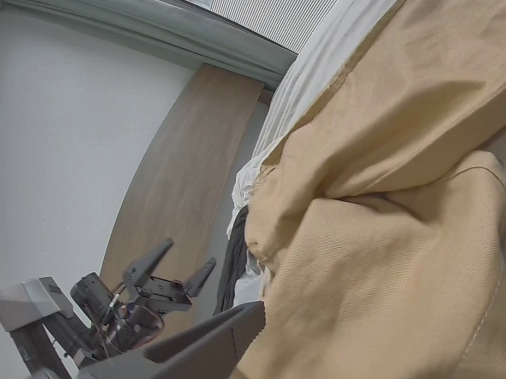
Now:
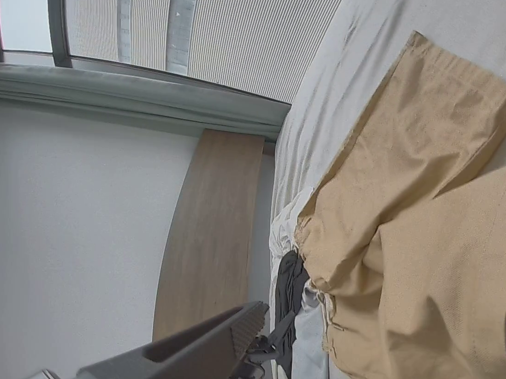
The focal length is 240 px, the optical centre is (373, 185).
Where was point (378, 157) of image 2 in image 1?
[364, 95]
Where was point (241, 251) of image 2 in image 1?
[211, 196]
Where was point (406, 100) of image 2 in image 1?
[417, 17]
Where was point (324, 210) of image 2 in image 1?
[287, 158]
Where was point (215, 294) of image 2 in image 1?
[173, 237]
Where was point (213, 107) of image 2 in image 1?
[216, 40]
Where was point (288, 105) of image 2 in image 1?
[296, 54]
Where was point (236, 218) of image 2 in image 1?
[213, 161]
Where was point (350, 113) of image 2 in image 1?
[349, 50]
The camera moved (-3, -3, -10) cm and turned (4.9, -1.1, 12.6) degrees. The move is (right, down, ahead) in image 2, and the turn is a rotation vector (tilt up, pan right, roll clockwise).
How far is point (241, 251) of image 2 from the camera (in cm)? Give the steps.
Match in image 1: (211, 196)
Lens distortion: too large to triangulate
Depth by eye ~ 99.1 cm
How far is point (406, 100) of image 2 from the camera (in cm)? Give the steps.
Match in image 1: (417, 17)
Lens distortion: too large to triangulate
Depth by eye ~ 29.8 cm
